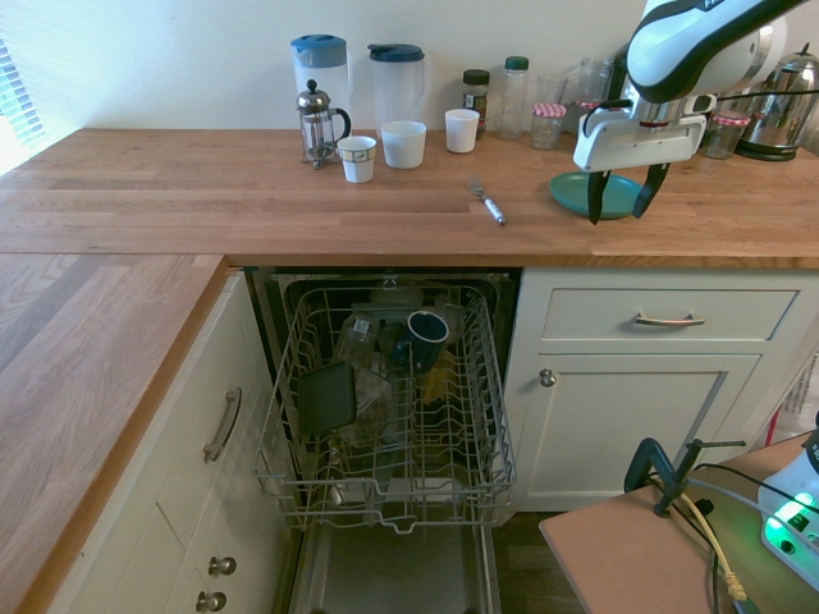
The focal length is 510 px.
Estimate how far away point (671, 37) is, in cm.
53.2
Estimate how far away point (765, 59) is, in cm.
56.9
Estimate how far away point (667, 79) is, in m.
0.551
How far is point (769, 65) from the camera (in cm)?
57.9
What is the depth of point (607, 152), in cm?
72.7
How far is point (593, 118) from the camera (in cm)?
70.2
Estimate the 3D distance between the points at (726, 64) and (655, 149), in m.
0.200
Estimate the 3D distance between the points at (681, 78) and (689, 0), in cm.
7.3
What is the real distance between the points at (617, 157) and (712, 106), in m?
0.142
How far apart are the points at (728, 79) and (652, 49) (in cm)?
10.4
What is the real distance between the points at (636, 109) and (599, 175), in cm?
10.2
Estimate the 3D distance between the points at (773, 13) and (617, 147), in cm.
27.0
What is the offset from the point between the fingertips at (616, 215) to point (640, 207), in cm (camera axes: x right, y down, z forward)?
3.9, -1.2, -0.2
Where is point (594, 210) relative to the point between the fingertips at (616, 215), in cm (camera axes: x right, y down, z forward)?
-4.7, -0.3, -3.1
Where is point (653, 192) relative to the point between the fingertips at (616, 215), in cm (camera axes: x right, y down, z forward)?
5.0, -3.3, -2.3
